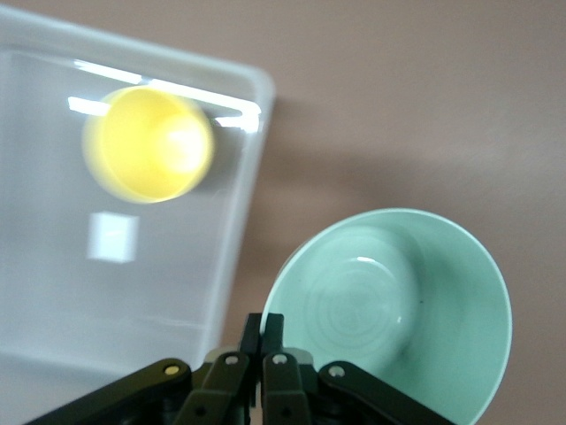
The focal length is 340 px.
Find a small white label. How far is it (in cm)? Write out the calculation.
Pixel: (111, 238)
Edge pixels: (87, 235), (137, 239)
Span in the image = √((137 - 87)² + (239 - 235)²) = 50 px
Actual span ≈ 4.7 cm
Distance = focal length × actual span / span in the image = 340 × 4.7 / 50 = 32.0 cm
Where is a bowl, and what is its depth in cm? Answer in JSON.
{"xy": [398, 311], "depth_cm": 20.6}
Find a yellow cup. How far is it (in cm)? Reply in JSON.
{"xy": [149, 143], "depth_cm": 30.0}
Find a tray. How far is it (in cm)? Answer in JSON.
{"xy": [53, 300], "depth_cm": 33.8}
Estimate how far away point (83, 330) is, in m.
0.346
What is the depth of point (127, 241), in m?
0.329
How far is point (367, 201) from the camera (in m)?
0.331
